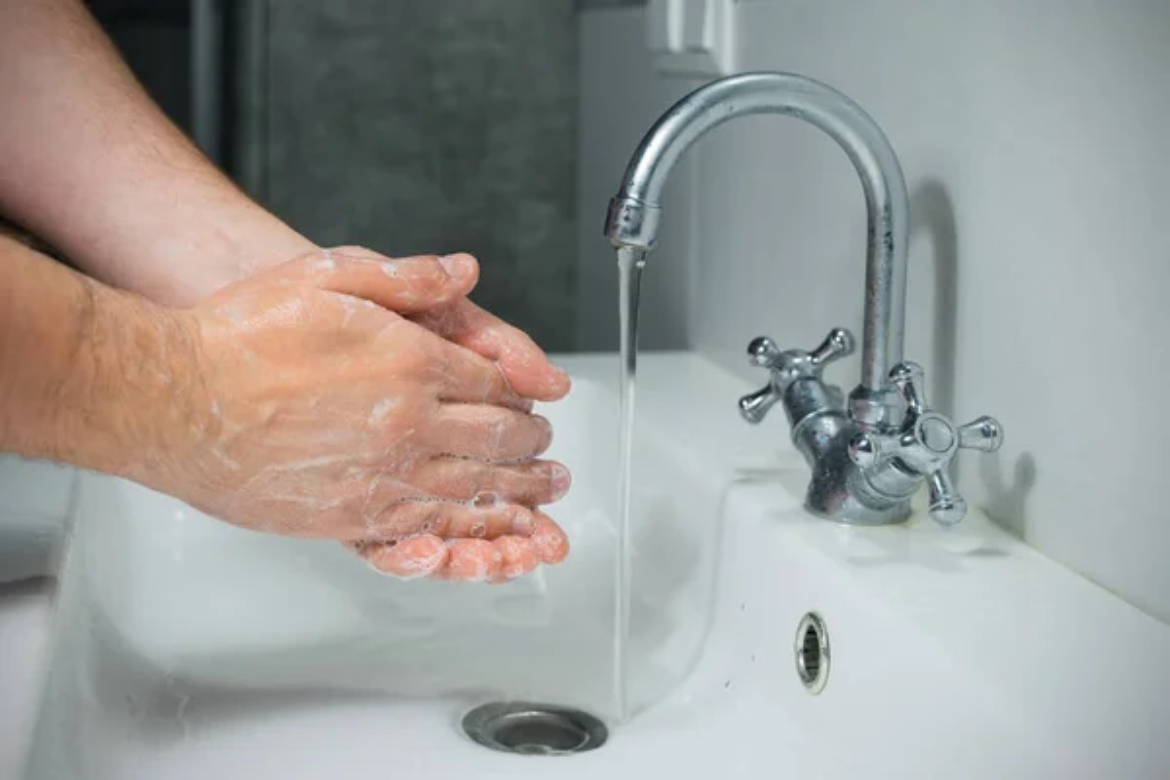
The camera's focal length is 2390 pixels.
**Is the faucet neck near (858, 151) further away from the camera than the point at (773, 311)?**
No.

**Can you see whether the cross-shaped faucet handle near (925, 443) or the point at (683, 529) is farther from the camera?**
The point at (683, 529).

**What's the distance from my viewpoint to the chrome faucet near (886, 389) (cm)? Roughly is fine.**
111 centimeters.

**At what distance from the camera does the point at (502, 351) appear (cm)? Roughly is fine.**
117 centimeters.

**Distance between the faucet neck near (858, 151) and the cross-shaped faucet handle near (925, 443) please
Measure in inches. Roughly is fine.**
5 inches.

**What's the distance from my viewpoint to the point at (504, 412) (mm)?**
1151 millimeters.

